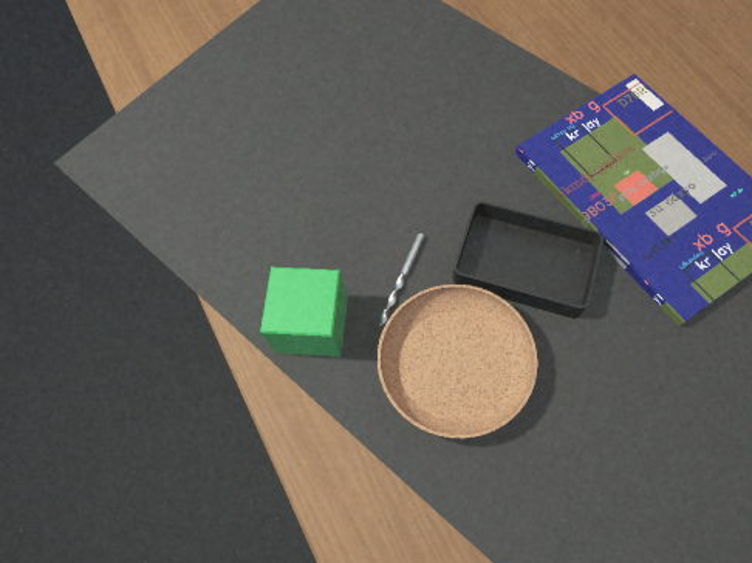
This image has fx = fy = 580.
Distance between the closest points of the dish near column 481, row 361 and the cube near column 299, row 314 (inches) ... 1.0 in
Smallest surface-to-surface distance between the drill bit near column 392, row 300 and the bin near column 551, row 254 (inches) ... 1.1 in
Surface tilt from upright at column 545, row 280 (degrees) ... 90 degrees
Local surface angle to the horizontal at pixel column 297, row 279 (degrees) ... 0 degrees
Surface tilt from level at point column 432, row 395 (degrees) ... 0 degrees
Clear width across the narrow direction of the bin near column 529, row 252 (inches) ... 2.3 in
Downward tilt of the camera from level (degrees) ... 65 degrees
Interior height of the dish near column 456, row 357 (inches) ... 0.7 in
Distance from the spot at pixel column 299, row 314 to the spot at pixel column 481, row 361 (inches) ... 5.0 in
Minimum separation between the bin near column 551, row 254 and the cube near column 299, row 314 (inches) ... 3.0 in
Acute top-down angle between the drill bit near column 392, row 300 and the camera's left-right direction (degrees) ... 67 degrees
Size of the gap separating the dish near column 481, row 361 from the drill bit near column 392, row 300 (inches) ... 0.4 in
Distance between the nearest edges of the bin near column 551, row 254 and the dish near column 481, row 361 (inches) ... 0.2 in
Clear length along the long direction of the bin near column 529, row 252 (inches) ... 3.6 in
